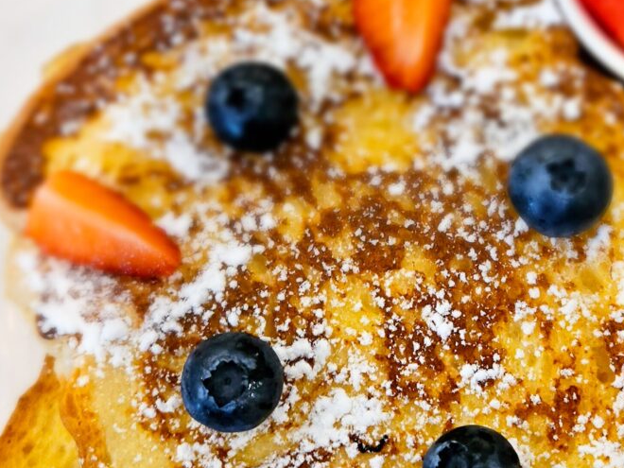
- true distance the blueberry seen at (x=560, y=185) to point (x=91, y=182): 0.08 m
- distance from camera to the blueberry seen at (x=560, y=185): 0.23 m
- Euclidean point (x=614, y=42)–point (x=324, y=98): 0.05 m
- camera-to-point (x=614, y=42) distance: 0.26 m
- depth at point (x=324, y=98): 0.25 m
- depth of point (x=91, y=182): 0.25 m
